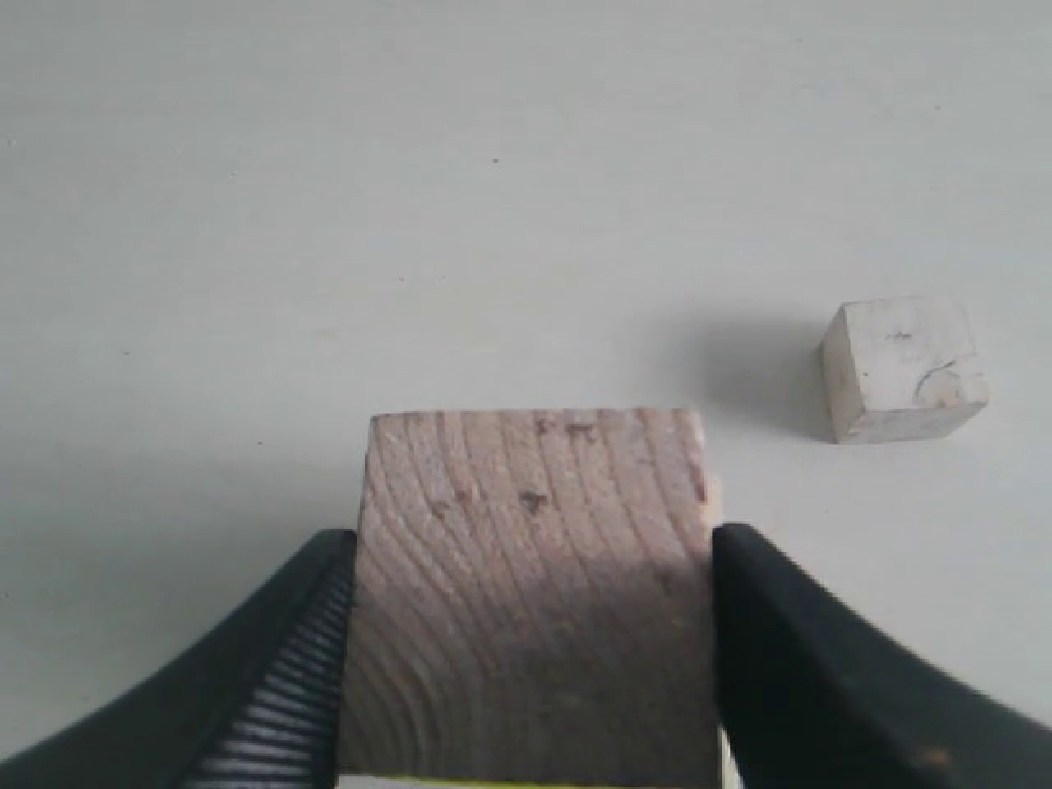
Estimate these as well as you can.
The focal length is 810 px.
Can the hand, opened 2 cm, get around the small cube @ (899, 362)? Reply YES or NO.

NO

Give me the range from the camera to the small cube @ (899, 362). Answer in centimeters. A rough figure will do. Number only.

27

